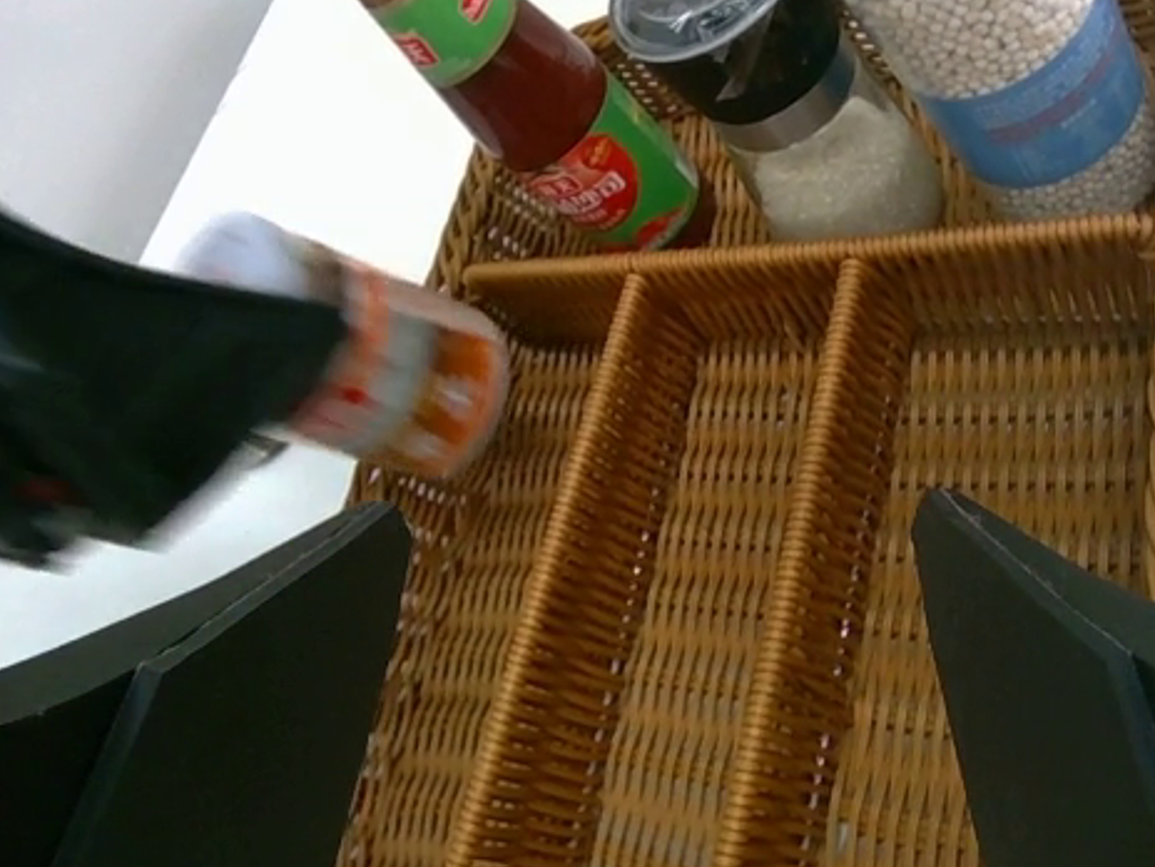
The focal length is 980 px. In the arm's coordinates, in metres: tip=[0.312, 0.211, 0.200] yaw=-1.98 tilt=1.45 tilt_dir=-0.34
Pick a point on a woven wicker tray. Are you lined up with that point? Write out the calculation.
Woven wicker tray: pixel (738, 534)
Going straight down, the gripper lands at: (984, 736)
Gap right in the picture: about -0.072 m
Gap up in the picture: about 0.077 m
Picture right, in the arm's axes = (cos(yaw), sin(yaw)) = (cos(-1.98), sin(-1.98)) = (-0.398, -0.917)
Picture up, in the arm's axes = (-sin(yaw), cos(yaw)) = (0.917, -0.398)
Move = gap right * picture right + gap up * picture up = -0.072 * (-0.398, -0.917) + 0.077 * (0.917, -0.398) = (0.099, 0.035) m
New position = tip + move = (0.312, 0.211) + (0.099, 0.035) = (0.411, 0.246) m
Length of the move = sqrt(0.099^2 + 0.035^2) = 0.105 m
Lined up (within 0.02 m)? 0.105 >= 0.02, so no
